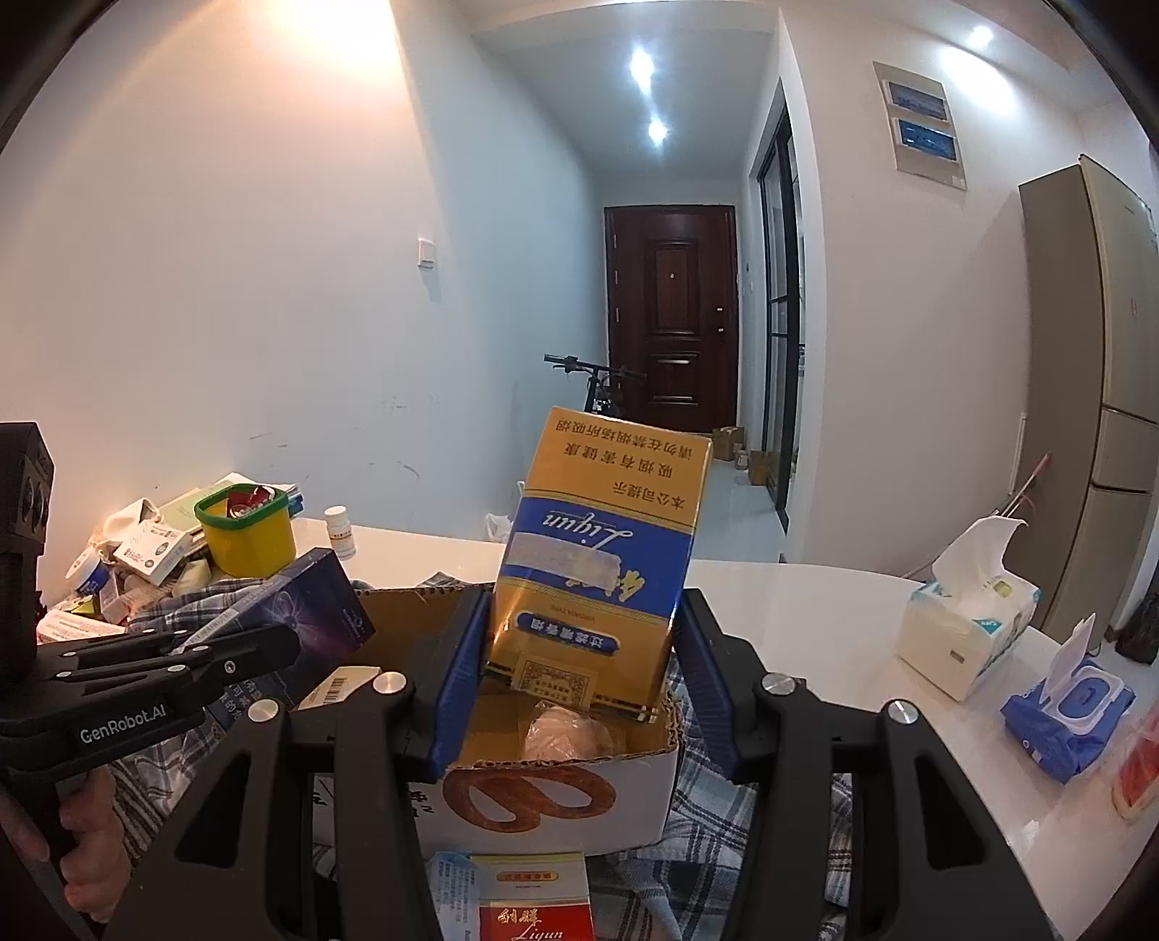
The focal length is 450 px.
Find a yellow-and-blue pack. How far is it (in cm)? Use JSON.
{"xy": [589, 583], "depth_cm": 10.9}
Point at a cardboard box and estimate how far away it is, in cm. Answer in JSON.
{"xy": [500, 805], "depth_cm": 14.3}
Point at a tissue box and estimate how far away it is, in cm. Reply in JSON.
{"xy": [947, 625], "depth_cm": 24.0}
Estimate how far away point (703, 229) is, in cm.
342.4
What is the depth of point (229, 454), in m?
0.665
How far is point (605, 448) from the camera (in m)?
0.128
